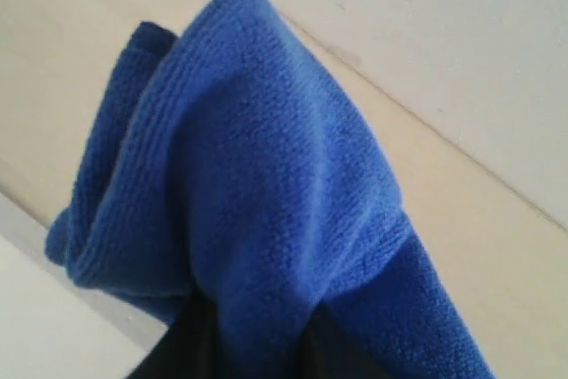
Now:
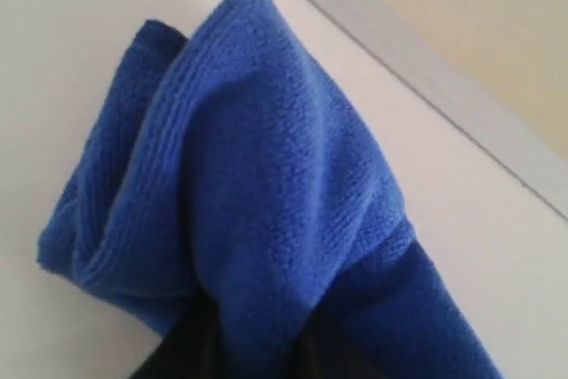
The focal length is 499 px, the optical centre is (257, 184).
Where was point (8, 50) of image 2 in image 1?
out of view
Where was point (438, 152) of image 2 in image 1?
out of view
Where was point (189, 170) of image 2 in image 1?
moved
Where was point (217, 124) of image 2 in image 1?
moved
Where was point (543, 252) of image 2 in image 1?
[27, 297]
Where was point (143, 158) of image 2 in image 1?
moved
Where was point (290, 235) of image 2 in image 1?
moved
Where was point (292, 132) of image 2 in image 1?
moved
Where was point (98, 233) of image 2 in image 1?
moved
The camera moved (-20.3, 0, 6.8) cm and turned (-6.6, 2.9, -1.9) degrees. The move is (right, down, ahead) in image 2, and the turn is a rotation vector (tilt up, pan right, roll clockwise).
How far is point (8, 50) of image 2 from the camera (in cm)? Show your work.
In image 1: out of view, so can't triangulate
Depth by eye ≈ 13.5 cm
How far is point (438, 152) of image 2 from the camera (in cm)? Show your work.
In image 1: out of view, so can't triangulate
Depth by eye ≈ 15.3 cm
